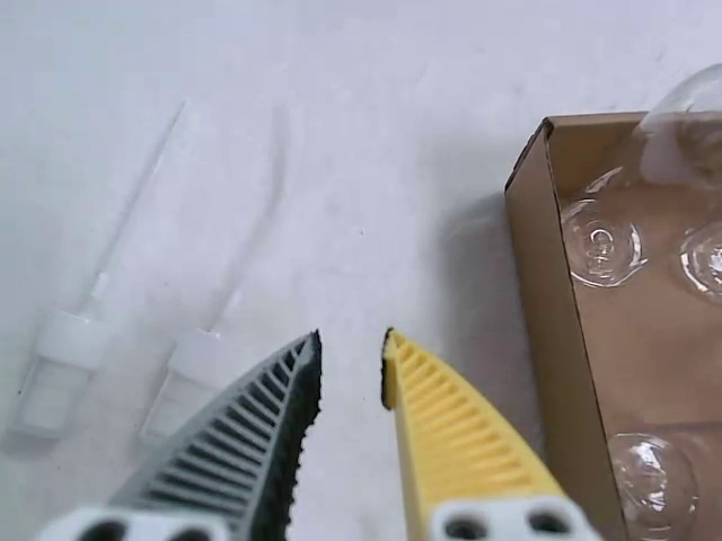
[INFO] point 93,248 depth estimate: 21.3 cm
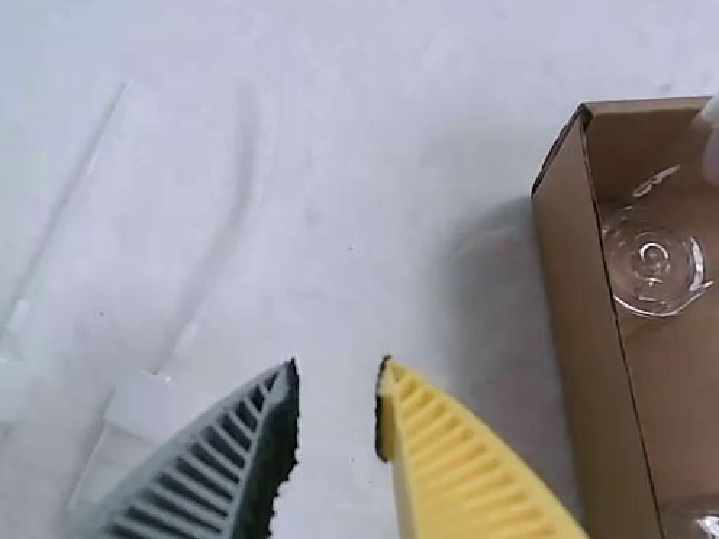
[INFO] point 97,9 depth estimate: 25.9 cm
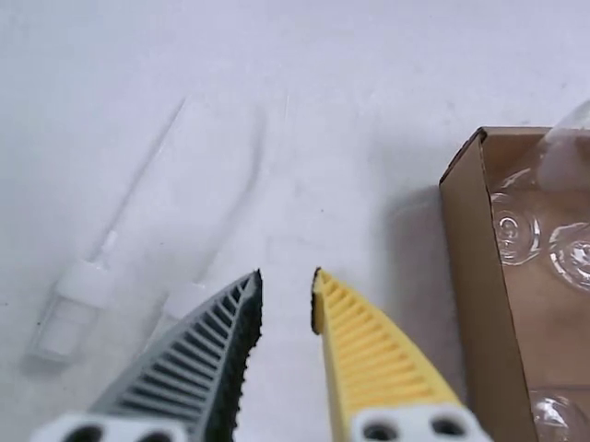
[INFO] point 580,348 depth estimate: 19.9 cm
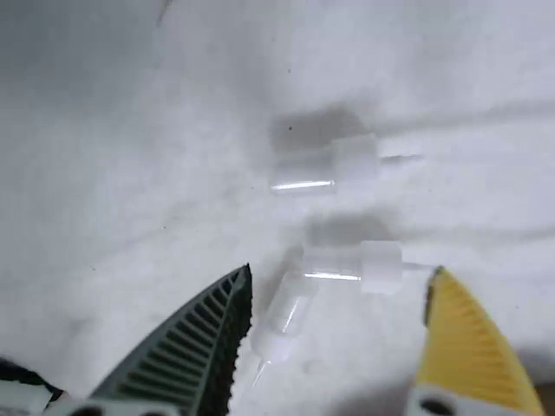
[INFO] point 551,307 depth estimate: 19.3 cm
